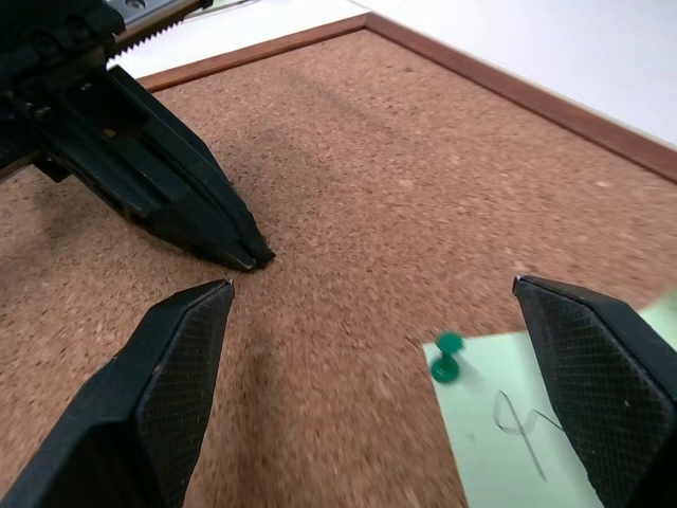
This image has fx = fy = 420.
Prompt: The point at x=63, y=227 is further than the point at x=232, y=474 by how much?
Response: Approx. 6.1 centimeters

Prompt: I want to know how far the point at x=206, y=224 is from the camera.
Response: Approx. 12.5 centimeters

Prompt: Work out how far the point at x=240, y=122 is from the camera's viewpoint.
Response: Approx. 20.2 centimeters

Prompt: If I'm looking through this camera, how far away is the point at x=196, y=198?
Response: Approx. 12.4 centimeters

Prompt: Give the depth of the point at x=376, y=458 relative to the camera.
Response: Approx. 9.6 centimeters

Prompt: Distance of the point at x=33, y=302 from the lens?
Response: Approx. 13.3 centimeters

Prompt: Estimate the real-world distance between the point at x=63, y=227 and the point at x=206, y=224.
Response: Approx. 7.2 centimeters

